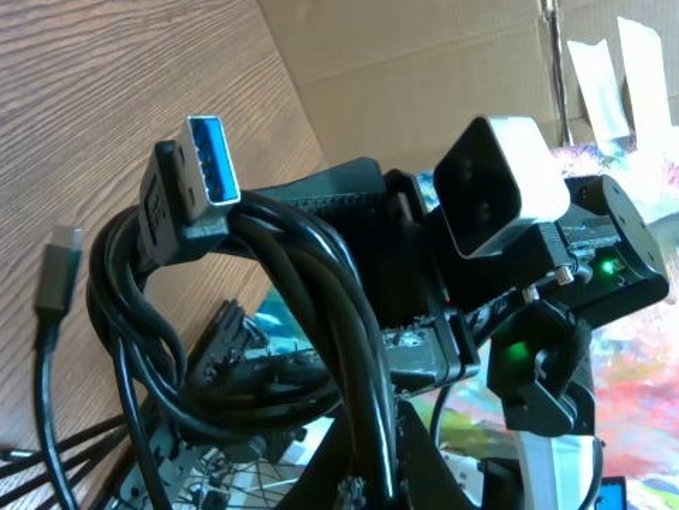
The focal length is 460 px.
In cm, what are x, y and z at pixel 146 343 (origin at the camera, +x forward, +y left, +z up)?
(12.8, 5.1, -2.4)

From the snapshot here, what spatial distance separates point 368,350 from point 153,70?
1.882ft

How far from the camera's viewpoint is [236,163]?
671mm

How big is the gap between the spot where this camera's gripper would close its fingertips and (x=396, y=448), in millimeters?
24

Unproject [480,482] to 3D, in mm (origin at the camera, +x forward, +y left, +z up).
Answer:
(452, -143, -230)

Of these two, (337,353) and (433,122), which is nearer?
(337,353)

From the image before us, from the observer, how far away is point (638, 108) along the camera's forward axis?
0.68m

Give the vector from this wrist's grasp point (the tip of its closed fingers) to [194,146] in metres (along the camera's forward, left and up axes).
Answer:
(-0.002, 0.037, 0.055)

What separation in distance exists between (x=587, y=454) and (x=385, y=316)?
0.773 feet

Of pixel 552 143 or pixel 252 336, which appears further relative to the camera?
pixel 552 143

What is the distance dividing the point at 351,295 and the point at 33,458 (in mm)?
435

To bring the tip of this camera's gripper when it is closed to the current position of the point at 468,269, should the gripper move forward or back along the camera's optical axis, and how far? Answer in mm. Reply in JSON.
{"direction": "forward", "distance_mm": 92}

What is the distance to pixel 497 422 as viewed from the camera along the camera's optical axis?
1383mm

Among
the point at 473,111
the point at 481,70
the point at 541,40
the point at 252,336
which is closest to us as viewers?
the point at 252,336

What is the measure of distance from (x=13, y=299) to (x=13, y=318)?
15 millimetres

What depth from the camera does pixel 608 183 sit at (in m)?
0.22

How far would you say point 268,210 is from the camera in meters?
0.10

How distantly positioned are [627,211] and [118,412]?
485 millimetres

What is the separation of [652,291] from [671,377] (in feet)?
3.60

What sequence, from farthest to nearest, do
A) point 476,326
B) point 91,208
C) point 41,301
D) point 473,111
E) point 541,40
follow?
point 473,111, point 541,40, point 91,208, point 41,301, point 476,326

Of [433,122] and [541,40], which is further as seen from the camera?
[433,122]

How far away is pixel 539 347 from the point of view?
26.4 centimetres

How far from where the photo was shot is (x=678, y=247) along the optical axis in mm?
821

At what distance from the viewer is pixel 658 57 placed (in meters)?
0.63

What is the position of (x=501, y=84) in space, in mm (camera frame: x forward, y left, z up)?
(722, -263, 276)

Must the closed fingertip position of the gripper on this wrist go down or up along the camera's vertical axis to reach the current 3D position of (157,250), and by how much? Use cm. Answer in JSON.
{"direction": "up", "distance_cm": 3.5}

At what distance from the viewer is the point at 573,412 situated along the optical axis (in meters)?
0.27
